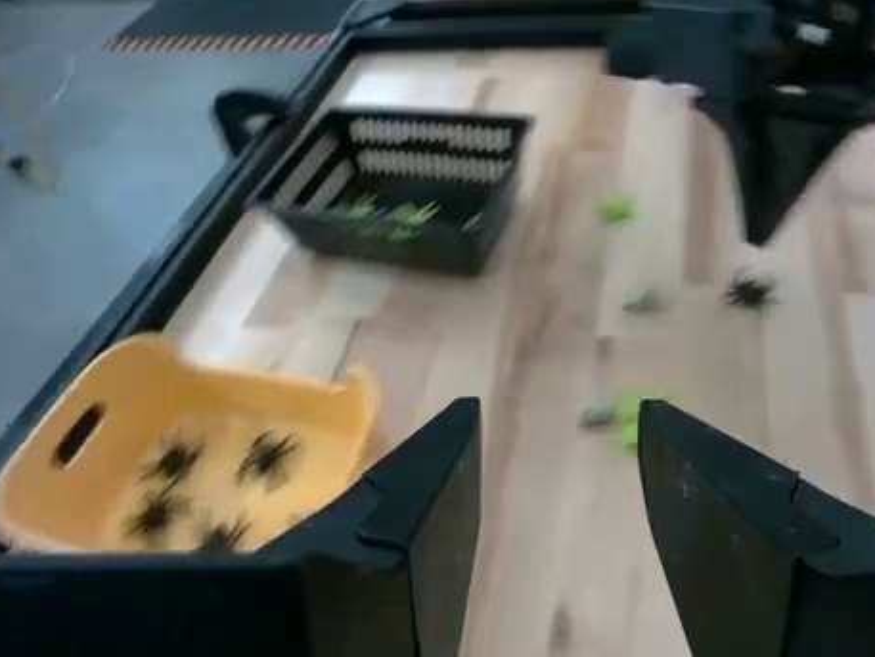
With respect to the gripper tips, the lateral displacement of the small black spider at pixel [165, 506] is 17.8 centimeters left.
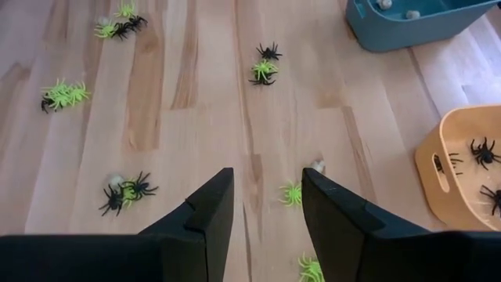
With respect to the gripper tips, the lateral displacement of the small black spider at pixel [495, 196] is 22.1 centimeters right.
